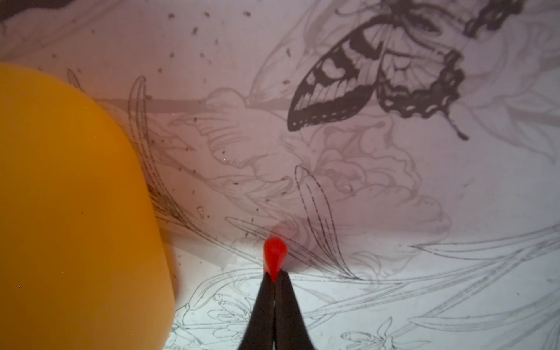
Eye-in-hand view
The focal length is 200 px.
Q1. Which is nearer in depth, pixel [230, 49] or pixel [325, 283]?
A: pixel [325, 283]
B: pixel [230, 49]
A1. B

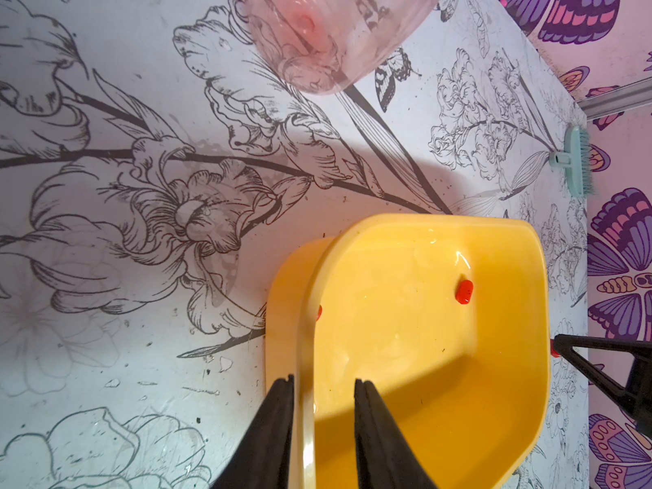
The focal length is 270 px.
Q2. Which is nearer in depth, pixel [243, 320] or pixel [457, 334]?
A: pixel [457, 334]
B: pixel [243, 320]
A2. B

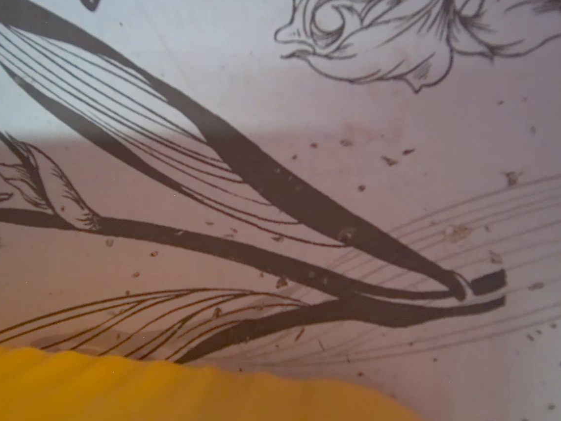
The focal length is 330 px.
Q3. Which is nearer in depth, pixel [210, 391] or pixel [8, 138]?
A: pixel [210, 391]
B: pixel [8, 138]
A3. A

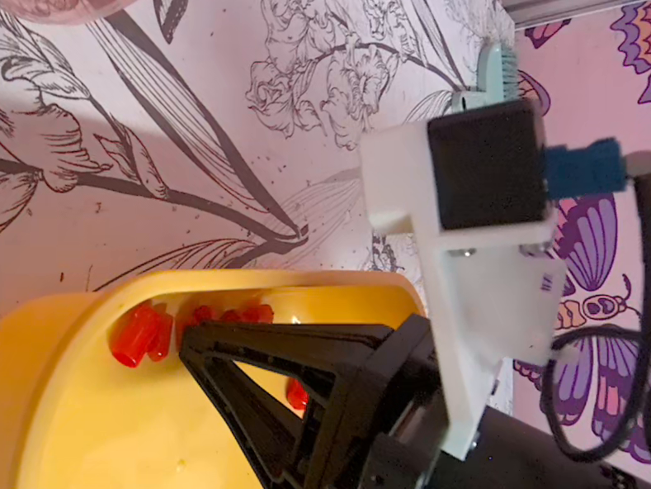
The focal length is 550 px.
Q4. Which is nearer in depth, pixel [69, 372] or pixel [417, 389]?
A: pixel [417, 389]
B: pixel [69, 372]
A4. B

